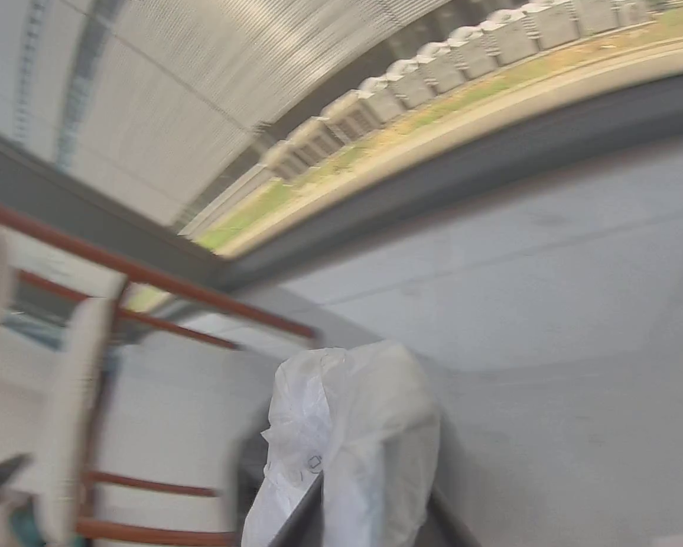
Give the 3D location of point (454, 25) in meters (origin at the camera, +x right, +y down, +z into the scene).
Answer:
(0.153, -0.364, 0.361)

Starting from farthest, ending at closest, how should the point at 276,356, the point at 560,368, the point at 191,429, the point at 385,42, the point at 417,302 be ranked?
1. the point at 191,429
2. the point at 276,356
3. the point at 417,302
4. the point at 385,42
5. the point at 560,368

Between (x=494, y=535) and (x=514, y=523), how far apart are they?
1.30 inches

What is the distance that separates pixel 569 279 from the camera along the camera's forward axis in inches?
14.18

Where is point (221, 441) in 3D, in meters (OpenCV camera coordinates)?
(-0.367, 0.486, 0.810)

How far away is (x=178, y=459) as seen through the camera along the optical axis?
982 millimetres

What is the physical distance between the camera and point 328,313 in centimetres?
69.4

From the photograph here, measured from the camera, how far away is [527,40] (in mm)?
343

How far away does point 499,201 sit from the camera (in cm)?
49.4

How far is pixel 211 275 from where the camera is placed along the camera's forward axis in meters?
1.008

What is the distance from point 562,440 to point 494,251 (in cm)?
30.1

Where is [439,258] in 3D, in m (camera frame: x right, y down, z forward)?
(0.176, -0.028, 0.540)

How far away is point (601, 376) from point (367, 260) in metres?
0.493

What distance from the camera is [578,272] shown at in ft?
1.161

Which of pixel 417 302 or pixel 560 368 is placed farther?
pixel 417 302

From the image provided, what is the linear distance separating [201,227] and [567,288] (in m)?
0.934

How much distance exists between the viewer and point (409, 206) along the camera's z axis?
584 millimetres

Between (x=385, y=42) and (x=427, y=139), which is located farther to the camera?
(x=427, y=139)

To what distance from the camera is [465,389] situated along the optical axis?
0.407 meters

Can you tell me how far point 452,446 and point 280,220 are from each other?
667 millimetres

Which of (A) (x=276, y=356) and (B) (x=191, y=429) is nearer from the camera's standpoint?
(A) (x=276, y=356)

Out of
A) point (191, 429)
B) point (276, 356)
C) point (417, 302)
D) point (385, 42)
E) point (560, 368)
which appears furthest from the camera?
point (191, 429)

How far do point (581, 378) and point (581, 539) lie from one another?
7.89 inches
